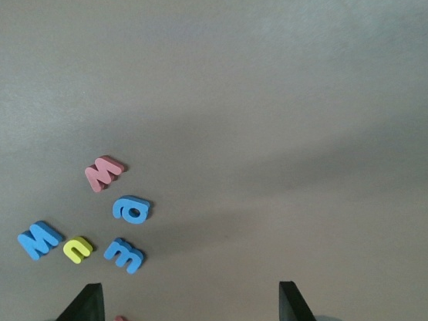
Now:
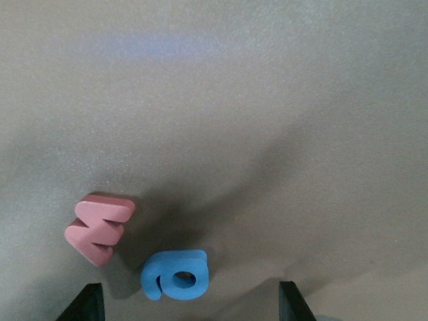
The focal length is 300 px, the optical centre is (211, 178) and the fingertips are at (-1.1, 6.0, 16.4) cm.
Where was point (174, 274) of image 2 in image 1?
[130, 208]
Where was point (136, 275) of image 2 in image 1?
[111, 202]
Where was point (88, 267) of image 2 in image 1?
[90, 190]
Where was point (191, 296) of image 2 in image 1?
[135, 222]
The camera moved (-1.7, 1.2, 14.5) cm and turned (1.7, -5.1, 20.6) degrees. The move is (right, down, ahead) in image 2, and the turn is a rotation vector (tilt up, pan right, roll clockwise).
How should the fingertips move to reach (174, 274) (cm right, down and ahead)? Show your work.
Same point in image 1: (130, 208)
Lens distortion: small
Corrected for the turn = (130, 208) rotated by (-1.7, 5.1, -20.6) degrees = (174, 238)
Parallax in y = 238 − 274 = -36 px
Pixels from centre = 238 − 178 = 60 px
Depth = (focal length × move down − pixels from centre × move ahead) / parallax = (300 × 1.2 − 60 × 14.5) / (-36) = (360 − 870) / (-36) = -510 / (-36) = 14.2 cm
Right of the camera = (x − centre x) × depth / focal length = (174 − 211) × 14.2 / 300 = -1.8 cm
Down from the camera = (y − centre y) × depth / focal length = (274 − 178) × 14.2 / 300 = 4.5 cm
Offset = (right, down, depth) − fingertips = (-1.8, 4.5, 14.2) − (-1.1, 6.0, 16.4) = (-0.7, -1.5, -2.2) cm
Between the fingers? maybe
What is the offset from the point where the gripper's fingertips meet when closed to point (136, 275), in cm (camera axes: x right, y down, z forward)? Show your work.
Same point in image 1: (111, 202)
Lens distortion: small
Corrected for the turn = (111, 202) rotated by (-1.7, 5.1, -20.6) degrees = (155, 239)
Parallax in y = 239 − 275 = -36 px
Pixels from centre = 239 − 178 = 61 px
Depth = (focal length × move down − pixels from centre × move ahead) / parallax = (300 × 1.2 − 61 × 14.5) / (-36) = (360 − 884.5) / (-36) = -524.5 / (-36) = 14.6 cm
Right of the camera = (x − centre x) × depth / focal length = (136 − 211) × 14.6 / 300 = -3.6 cm
Down from the camera = (y − centre y) × depth / focal length = (275 − 178) × 14.6 / 300 = 4.7 cm
Offset = (right, down, depth) − fingertips = (-3.6, 4.7, 14.6) − (-1.1, 6.0, 16.4) = (-2.5, -1.3, -1.8) cm
Between the fingers? maybe
